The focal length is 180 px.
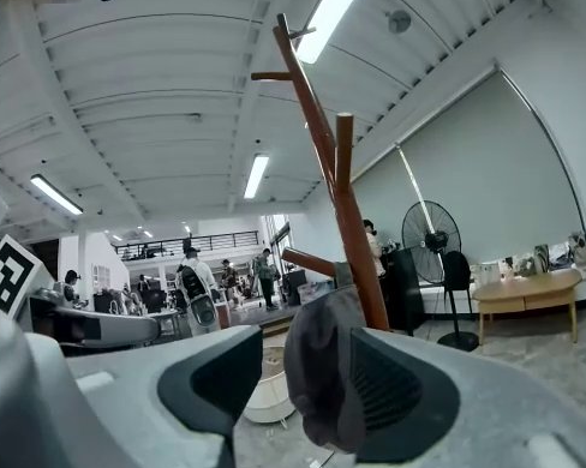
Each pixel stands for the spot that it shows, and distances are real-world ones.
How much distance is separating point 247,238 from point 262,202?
1355 millimetres

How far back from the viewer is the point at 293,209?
467.9 centimetres

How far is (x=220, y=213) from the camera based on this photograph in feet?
13.142

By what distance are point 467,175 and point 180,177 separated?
4.066m

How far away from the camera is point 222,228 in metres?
5.094

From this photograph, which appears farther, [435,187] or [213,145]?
[213,145]

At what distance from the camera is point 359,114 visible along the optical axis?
2.154 metres

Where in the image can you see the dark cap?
(328, 376)

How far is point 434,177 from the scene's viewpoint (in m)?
1.957

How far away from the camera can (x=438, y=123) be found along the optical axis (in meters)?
1.733

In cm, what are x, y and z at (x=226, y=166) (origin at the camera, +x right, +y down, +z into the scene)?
(-107.4, -108.9, 276.8)

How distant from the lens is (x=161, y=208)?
3458mm

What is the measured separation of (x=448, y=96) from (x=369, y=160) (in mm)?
1497

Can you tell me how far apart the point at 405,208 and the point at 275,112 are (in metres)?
2.205

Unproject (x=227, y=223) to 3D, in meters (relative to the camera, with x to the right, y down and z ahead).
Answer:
(-1.898, -0.302, 5.144)

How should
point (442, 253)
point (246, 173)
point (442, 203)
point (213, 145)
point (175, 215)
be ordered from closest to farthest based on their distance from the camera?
point (442, 253) < point (442, 203) < point (213, 145) < point (246, 173) < point (175, 215)

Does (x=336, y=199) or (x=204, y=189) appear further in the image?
(x=204, y=189)

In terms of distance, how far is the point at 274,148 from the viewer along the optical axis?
8.493 feet
